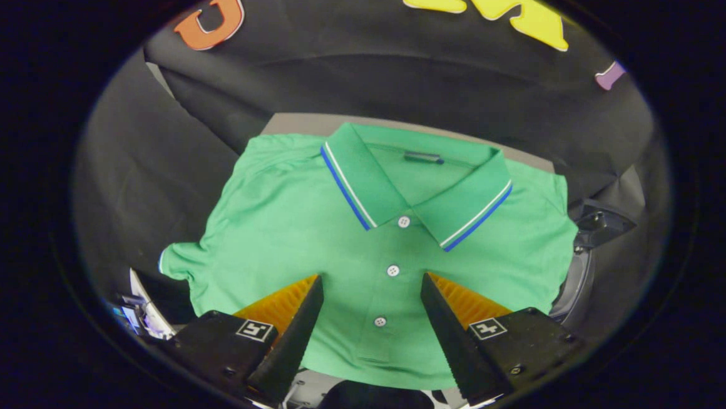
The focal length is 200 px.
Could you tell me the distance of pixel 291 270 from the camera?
15.6 centimetres

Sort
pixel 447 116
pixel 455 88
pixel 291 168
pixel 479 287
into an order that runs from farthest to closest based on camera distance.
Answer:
pixel 447 116 → pixel 455 88 → pixel 291 168 → pixel 479 287

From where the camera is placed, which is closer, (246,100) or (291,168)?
(291,168)

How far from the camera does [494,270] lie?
5.00 inches

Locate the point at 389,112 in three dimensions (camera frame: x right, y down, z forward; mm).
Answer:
(91, -378, 648)

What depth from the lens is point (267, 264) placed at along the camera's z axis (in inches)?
6.33

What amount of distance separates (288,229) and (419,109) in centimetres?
63.7

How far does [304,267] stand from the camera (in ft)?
0.510

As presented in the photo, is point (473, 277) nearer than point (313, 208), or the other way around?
point (473, 277)

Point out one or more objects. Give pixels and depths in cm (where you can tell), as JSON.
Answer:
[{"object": "green polo shirt", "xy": [294, 222], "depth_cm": 17.3}, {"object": "grey table", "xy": [305, 124]}]

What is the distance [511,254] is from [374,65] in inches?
22.86

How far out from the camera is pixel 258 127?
0.811m

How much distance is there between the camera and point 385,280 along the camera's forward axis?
0.143m

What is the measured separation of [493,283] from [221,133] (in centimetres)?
112.0

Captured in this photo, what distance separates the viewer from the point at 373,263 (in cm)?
14.9

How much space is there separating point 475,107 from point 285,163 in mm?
627

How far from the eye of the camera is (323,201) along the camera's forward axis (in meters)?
0.177

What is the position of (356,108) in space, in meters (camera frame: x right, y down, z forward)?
(-0.028, -0.397, 0.655)
